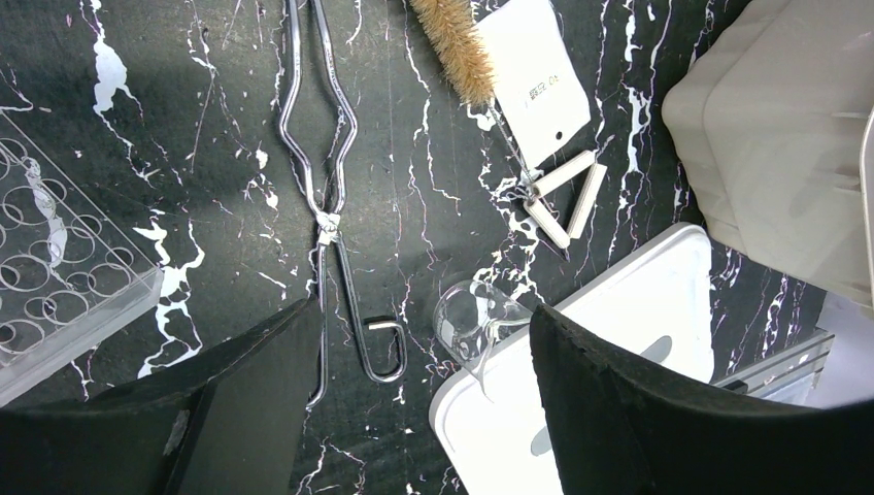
The side of the gripper that the rack seen at (62,278) is on is the left.
The lateral shift required before the jaws line up with the lid seen at (629,330) is 175 millimetres right.
In the gripper's forward direction, the gap from the tips to the rack seen at (62,278) measures 36 millimetres.
